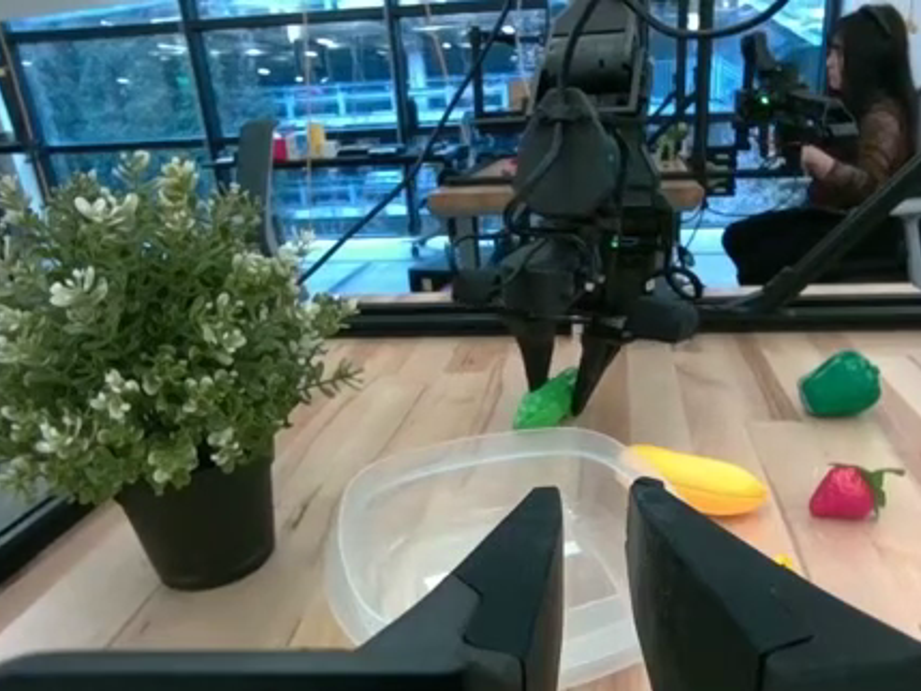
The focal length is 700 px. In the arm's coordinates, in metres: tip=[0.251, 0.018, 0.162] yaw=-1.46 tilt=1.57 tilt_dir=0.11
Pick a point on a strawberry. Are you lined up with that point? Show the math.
Strawberry: pixel (849, 496)
Spot straight below the gripper: below the picture
Gap right in the picture: about 0.175 m
Gap up in the picture: about 0.270 m
Picture right, in the arm's axes = (cos(yaw), sin(yaw)) = (cos(-1.46), sin(-1.46)) = (0.111, -0.994)
Picture up, in the arm's axes = (-sin(yaw), cos(yaw)) = (0.994, 0.111)
Move = gap right * picture right + gap up * picture up = 0.175 * (0.111, -0.994) + 0.270 * (0.994, 0.111) = (0.288, -0.144) m
Target = tip + move = (0.251, 0.018) + (0.288, -0.144) = (0.539, -0.126) m
Length of the move = sqrt(0.288^2 + (-0.144)^2) = 0.322 m
Lined up (within 0.02 m)? 0.322 >= 0.02, so no
